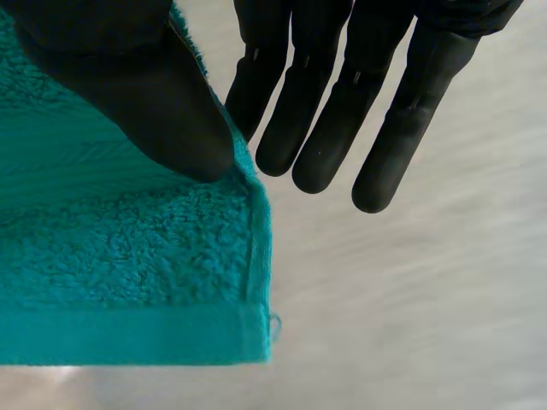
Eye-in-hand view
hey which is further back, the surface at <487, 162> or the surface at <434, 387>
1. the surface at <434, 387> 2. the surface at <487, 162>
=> 1
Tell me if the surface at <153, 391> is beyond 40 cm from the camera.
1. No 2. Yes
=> 2
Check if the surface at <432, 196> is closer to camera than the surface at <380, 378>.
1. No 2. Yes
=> 2
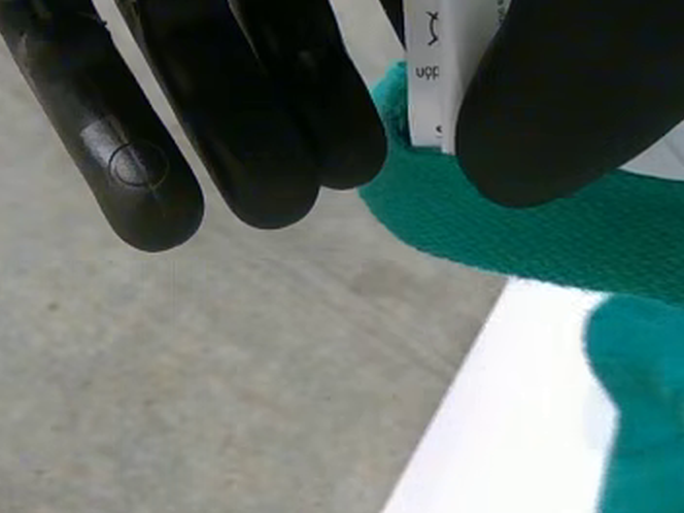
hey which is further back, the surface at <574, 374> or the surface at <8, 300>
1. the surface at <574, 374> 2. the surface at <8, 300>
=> 2
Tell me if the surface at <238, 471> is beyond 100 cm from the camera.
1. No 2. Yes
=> 1
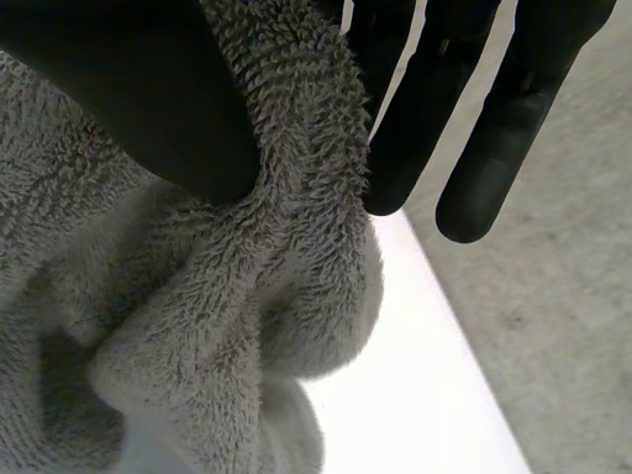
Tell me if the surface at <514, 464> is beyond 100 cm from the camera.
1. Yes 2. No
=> 2
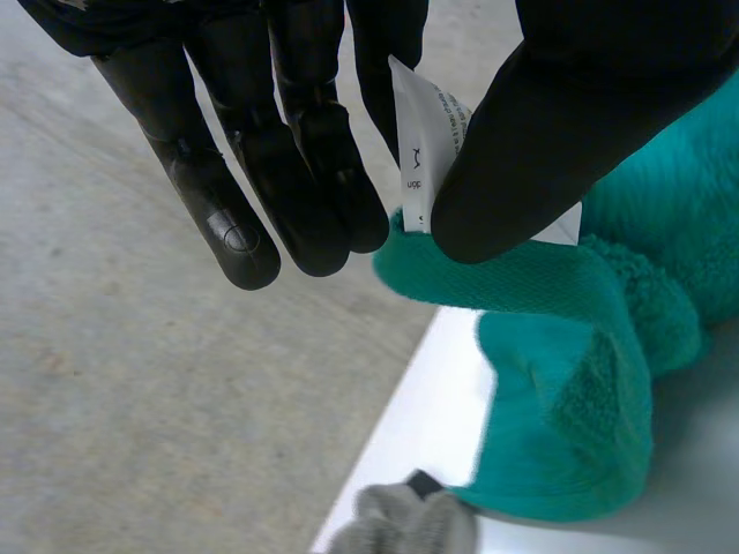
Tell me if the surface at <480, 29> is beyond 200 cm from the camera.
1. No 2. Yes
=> 1
